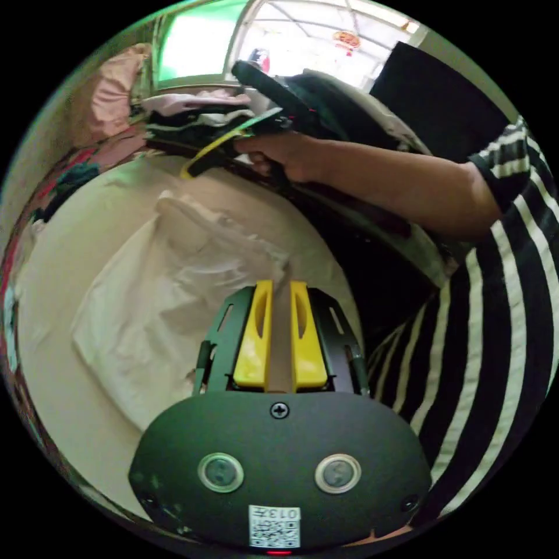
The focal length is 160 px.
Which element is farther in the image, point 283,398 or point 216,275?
point 216,275

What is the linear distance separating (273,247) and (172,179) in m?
0.297

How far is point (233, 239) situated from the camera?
250 millimetres

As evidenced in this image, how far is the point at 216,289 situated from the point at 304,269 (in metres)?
0.145

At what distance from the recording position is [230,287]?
8.60 inches

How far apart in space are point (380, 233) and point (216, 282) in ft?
1.043

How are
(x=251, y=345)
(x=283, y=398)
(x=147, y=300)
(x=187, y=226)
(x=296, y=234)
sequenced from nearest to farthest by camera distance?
(x=283, y=398) < (x=251, y=345) < (x=147, y=300) < (x=187, y=226) < (x=296, y=234)

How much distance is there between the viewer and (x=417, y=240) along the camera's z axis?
0.327m

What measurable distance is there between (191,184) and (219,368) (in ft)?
1.223

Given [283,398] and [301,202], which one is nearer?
[283,398]

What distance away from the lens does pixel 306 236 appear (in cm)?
30.6

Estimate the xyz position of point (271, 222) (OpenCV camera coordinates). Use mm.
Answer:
(-20, -114, 294)

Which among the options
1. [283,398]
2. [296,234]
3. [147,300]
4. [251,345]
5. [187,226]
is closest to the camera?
[283,398]

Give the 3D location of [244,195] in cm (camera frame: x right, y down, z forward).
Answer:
(-7.9, -18.0, 30.4)

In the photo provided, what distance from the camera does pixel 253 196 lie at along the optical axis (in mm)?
310

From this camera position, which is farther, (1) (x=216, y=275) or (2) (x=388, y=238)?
(2) (x=388, y=238)

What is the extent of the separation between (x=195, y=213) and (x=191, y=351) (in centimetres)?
22.4

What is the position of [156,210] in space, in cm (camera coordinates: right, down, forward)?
(-23.4, -13.6, 23.4)

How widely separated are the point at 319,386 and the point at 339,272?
0.259 meters

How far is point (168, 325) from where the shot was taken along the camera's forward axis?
0.177 meters

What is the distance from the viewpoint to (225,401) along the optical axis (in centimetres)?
4.6

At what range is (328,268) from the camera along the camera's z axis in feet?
0.950

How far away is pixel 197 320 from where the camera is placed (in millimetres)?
192
